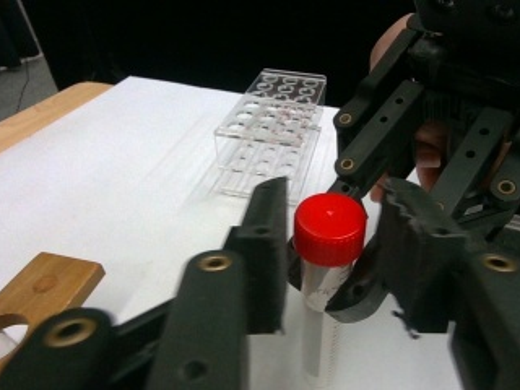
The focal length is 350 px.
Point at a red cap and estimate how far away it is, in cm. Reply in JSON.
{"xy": [330, 228], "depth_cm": 10.1}
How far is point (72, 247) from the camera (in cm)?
29.6
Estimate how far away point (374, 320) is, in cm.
25.8
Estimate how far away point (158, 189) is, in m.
0.36
